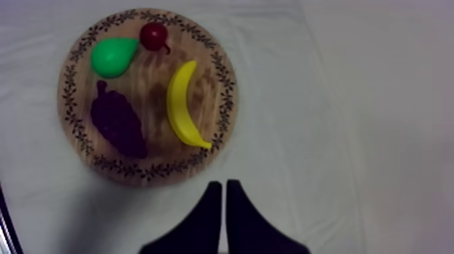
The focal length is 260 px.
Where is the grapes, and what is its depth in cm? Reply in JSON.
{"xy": [118, 121], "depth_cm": 34.4}
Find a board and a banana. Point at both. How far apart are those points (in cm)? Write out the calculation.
Board: at (152, 88), depth ≈ 40.9 cm
Banana: at (183, 105), depth ≈ 39.3 cm
Gap in the image plane ≈ 6.3 cm
Depth gap = 40.9 − 39.3 = 1.6 cm
Straight-line distance = √(gap in the image plane² + depth gap²) = √(6.3² + 1.6²) = 6.5 cm
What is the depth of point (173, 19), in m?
0.430
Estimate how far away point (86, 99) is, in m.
0.359
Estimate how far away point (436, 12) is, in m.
0.337
